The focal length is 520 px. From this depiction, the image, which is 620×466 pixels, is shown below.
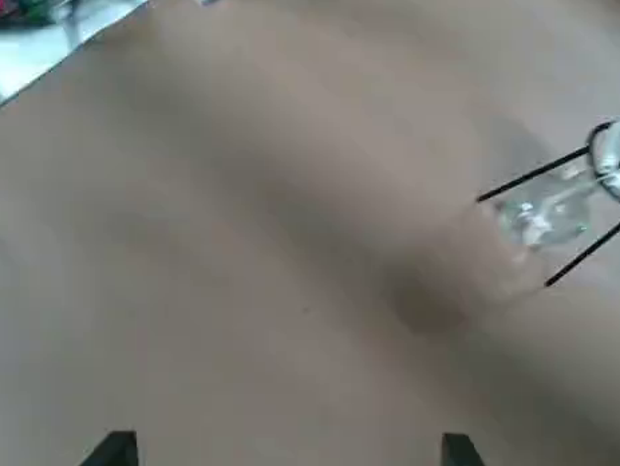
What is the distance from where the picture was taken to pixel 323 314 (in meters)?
0.44

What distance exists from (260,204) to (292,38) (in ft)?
0.64

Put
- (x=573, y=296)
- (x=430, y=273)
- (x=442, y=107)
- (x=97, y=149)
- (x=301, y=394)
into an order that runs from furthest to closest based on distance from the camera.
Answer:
(x=442, y=107)
(x=573, y=296)
(x=430, y=273)
(x=97, y=149)
(x=301, y=394)

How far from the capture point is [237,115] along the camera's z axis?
0.49 meters

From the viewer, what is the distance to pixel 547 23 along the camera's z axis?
67.9cm

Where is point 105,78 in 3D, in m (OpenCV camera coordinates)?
(-0.180, -0.136, 0.471)

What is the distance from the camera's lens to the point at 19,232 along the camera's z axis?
39.8cm

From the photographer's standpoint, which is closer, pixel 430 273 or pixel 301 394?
pixel 301 394

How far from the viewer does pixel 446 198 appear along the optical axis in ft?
1.71

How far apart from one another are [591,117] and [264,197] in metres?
0.43

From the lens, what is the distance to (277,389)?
0.40 metres

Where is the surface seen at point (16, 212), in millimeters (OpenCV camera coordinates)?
(-225, -16, 403)

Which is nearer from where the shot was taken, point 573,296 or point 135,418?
point 135,418

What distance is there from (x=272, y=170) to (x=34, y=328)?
233 millimetres

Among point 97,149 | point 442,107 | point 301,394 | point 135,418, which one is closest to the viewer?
point 135,418

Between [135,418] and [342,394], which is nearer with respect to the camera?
[135,418]

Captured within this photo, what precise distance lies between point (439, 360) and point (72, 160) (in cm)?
35.3

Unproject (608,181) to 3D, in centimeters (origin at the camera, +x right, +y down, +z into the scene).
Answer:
(23.5, -4.0, 40.5)

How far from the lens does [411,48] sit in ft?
1.94

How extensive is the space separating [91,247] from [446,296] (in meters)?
0.31

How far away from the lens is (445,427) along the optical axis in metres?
0.42

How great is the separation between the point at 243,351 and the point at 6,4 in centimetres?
35.8

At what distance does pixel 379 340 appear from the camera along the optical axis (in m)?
0.44
